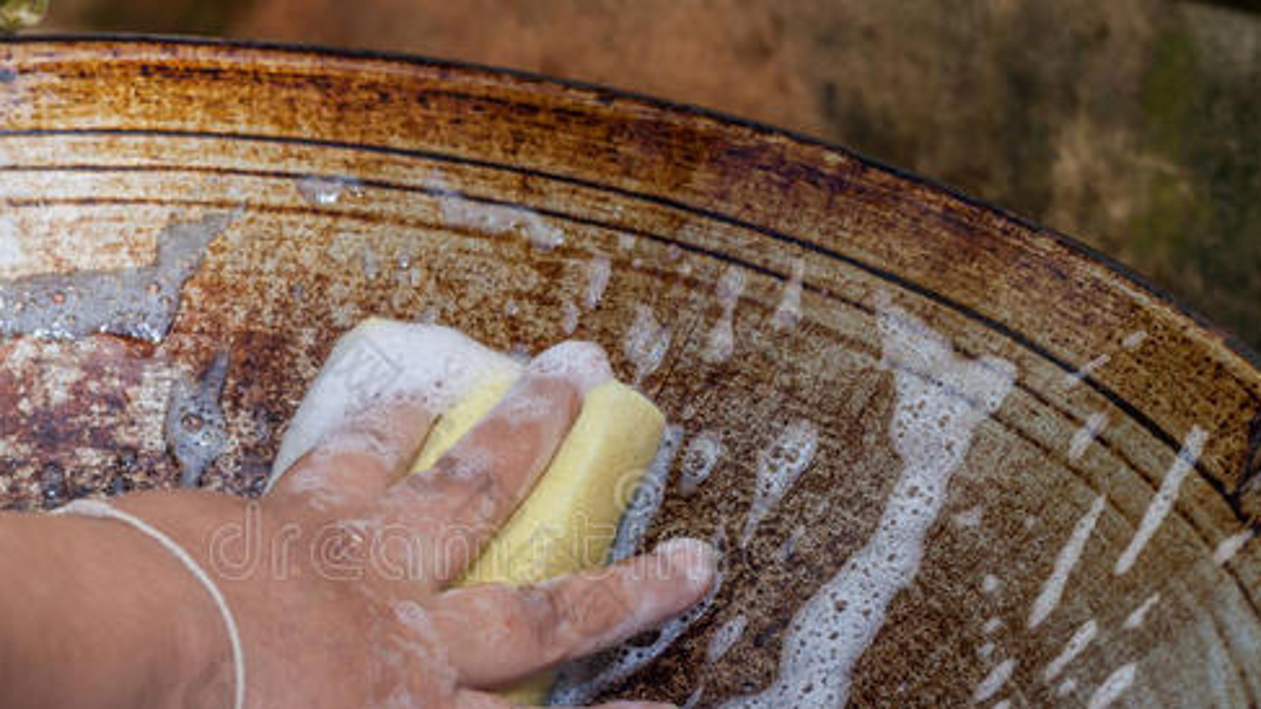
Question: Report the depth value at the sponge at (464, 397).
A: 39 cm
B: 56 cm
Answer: B: 56 cm

